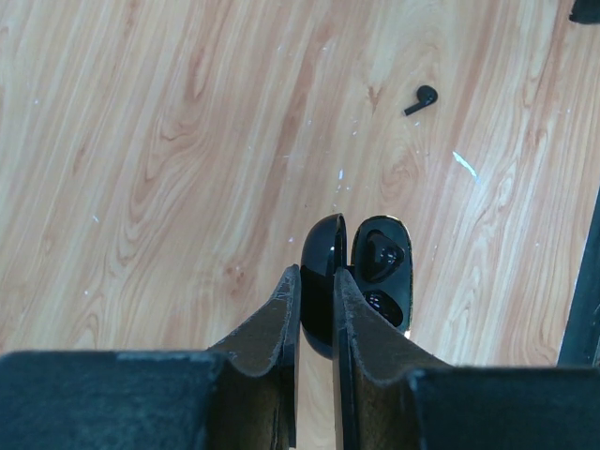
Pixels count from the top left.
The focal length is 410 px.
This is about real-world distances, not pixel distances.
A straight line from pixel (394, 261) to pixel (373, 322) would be 0.057 metres long.
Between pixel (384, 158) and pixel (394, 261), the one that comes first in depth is pixel (394, 261).
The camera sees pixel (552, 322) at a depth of 0.317 metres.
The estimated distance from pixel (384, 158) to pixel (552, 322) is 0.193 metres.
